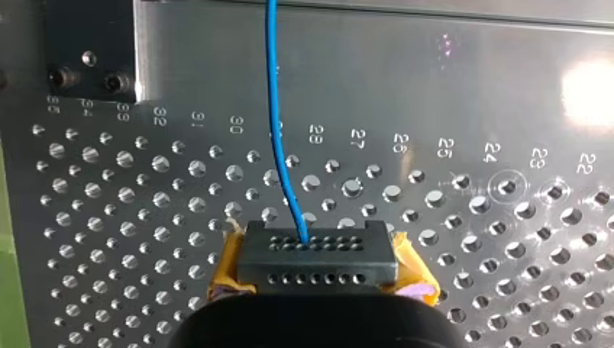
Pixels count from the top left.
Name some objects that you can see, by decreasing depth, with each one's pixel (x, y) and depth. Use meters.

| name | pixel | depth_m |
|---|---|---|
| black metal bracket | [90, 48] | 0.212 |
| black metal bracket | [364, 260] | 0.110 |

